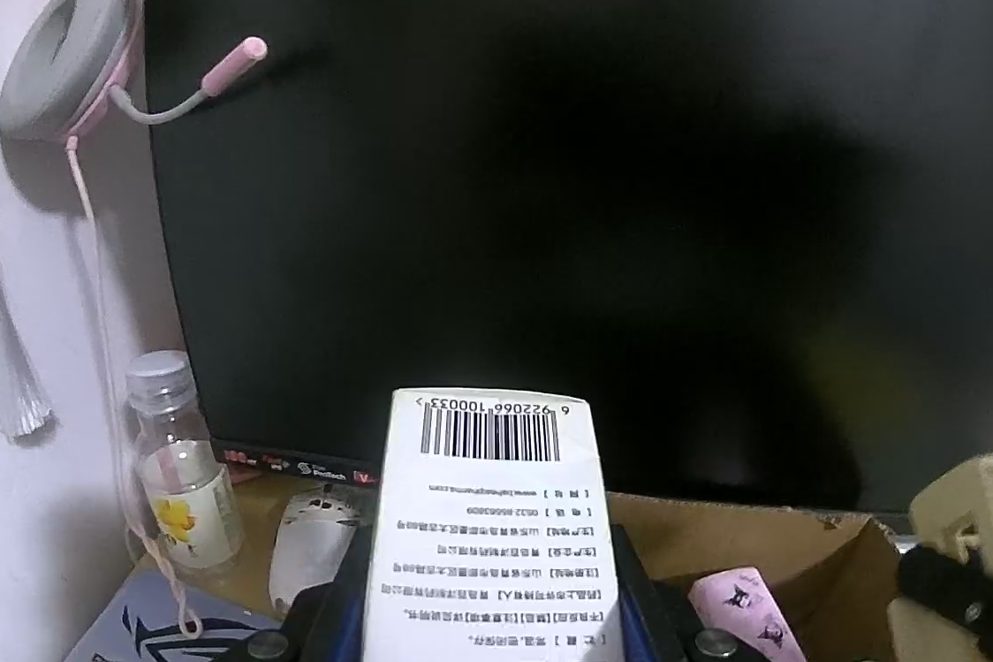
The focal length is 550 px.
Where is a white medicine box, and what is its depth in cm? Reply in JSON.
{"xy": [489, 573], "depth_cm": 9.4}
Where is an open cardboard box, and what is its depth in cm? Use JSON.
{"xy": [754, 528], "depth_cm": 24.7}
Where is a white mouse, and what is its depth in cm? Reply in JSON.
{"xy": [313, 537], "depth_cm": 30.6}
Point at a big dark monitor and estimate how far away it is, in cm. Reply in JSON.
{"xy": [657, 157], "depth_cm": 17.0}
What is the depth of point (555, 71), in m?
0.157
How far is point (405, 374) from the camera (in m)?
0.233
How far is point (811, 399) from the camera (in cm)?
21.7
